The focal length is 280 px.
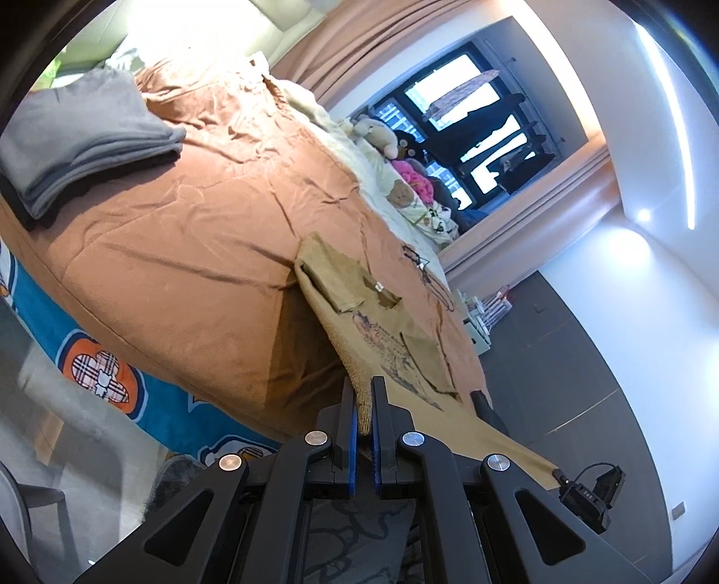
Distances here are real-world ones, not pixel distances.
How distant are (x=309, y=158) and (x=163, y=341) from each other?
94.0 cm

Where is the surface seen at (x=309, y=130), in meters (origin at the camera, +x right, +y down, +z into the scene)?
(-0.213, -0.745, 0.953)

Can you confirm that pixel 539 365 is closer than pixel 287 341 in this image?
No

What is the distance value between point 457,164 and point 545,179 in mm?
808

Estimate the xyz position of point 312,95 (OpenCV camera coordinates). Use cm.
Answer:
(-23.6, -104.7, 103.2)

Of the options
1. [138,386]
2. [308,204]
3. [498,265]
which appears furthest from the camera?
[498,265]

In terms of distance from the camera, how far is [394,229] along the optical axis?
54.77 inches

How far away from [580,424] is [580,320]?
77.0cm

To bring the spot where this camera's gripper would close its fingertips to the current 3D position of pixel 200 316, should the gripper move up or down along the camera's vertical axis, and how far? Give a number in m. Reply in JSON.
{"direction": "up", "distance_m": 0.029}

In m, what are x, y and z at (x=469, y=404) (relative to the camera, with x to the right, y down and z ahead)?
(0.360, 0.312, 0.833)

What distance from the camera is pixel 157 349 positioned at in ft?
0.71

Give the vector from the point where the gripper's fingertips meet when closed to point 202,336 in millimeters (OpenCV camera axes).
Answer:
(-174, -6, 137)

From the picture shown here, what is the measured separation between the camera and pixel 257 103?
0.69 m

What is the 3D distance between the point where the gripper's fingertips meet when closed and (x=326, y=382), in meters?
0.27

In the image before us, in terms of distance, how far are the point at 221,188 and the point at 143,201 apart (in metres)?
0.19

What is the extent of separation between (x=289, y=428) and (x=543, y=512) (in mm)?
305

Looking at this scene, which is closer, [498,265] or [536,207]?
[536,207]

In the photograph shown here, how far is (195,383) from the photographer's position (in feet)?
0.81

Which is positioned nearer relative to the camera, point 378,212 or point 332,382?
point 332,382

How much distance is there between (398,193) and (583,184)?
1.50 meters

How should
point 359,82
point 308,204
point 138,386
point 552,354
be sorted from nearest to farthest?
point 138,386 < point 308,204 < point 359,82 < point 552,354

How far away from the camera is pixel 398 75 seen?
1288mm

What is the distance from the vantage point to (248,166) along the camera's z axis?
0.58m

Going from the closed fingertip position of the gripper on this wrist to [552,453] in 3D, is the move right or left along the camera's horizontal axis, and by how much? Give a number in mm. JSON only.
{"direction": "right", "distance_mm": 1217}

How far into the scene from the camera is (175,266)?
279mm

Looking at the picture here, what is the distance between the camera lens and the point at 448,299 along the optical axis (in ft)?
4.40

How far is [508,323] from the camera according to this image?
206.5cm
